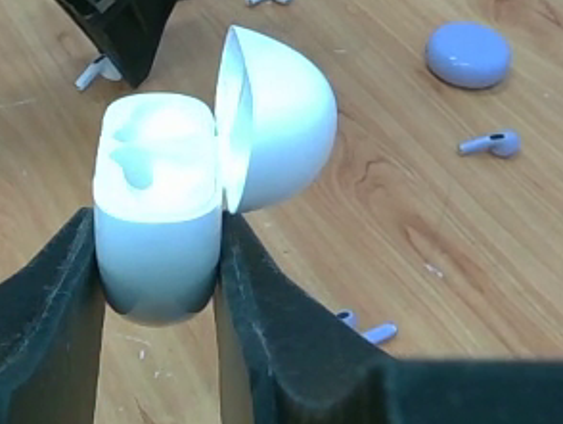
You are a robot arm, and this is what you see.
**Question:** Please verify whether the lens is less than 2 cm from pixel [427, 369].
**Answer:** No.

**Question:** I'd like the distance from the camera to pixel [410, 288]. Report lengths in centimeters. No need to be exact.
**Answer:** 36 cm.

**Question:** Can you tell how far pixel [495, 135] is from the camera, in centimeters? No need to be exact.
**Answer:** 42 cm.

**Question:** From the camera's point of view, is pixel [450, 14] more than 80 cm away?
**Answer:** No.

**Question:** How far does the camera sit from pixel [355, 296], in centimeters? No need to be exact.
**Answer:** 35 cm.

